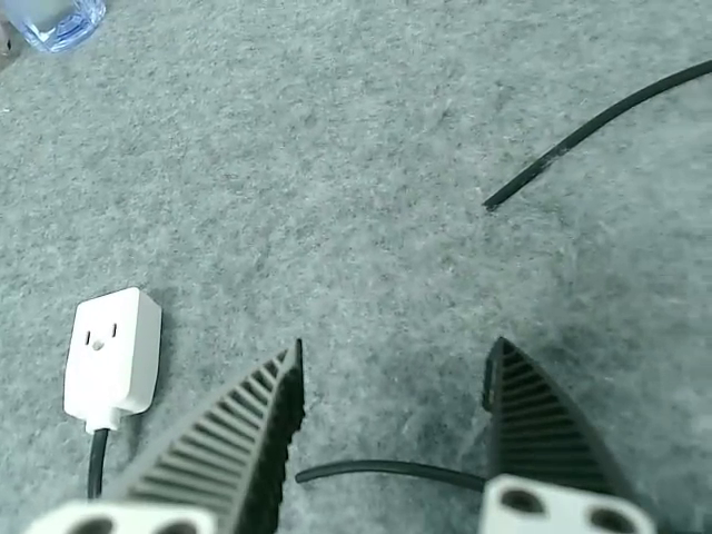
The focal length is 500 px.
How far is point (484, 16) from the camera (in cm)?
22.8
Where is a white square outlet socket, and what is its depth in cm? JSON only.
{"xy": [112, 350], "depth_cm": 17.5}
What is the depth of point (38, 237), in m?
0.236
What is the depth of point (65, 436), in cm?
18.7
